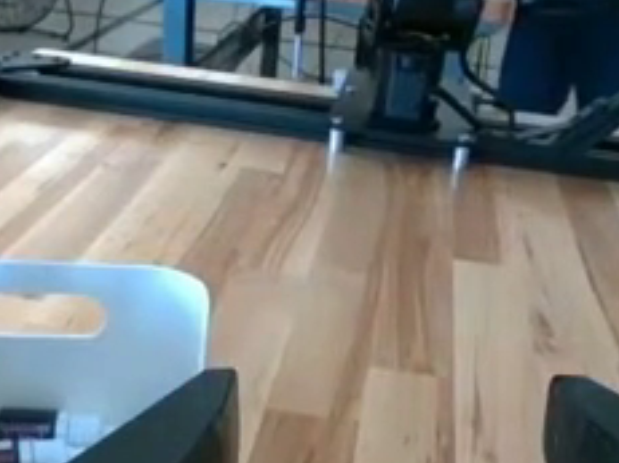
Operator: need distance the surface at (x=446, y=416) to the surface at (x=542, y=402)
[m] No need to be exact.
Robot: Around 0.05 m.
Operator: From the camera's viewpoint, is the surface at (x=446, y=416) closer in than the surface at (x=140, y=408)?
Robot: No.
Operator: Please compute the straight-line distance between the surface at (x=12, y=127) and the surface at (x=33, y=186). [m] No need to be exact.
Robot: Around 0.14 m.
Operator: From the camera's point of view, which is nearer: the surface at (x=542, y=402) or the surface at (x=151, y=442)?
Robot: The surface at (x=151, y=442).
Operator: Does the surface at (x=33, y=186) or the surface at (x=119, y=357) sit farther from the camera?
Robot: The surface at (x=33, y=186).
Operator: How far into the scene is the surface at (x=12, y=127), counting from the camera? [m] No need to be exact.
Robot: Around 0.74 m.
